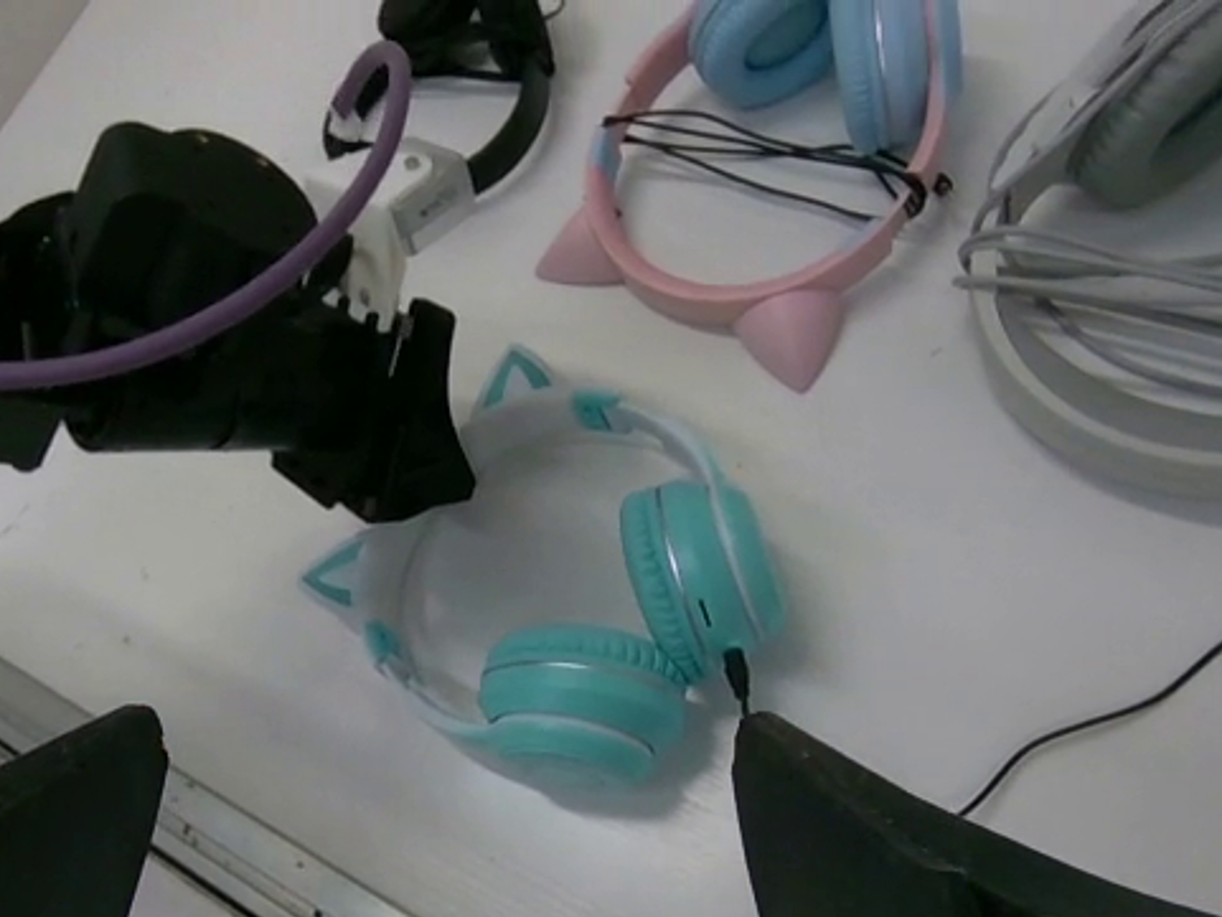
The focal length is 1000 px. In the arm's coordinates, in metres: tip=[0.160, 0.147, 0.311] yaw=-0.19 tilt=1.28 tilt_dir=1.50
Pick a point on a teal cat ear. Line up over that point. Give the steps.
Teal cat ear: at (519, 374)
Spot straight below the gripper: (733, 908)
Error right in the image ≈ -0.083 m
Error up in the image ≈ 0.265 m
Image right, in the arm's axes = (cos(yaw), sin(yaw)) = (cos(-0.19), sin(-0.19)) = (0.982, -0.189)
Image up, in the arm's axes = (-sin(yaw), cos(yaw)) = (0.189, 0.982)
Move = error right * image right + error up * image up = -0.083 * (0.982, -0.189) + 0.265 * (0.189, 0.982) = (-0.031, 0.276) m
New position = tip + move = (0.160, 0.147) + (-0.031, 0.276) = (0.129, 0.423) m
Distance to move = sqrt((-0.031)^2 + 0.276^2) = 0.278 m
Lined up already (within 0.02 m)? 0.278 >= 0.02, so no
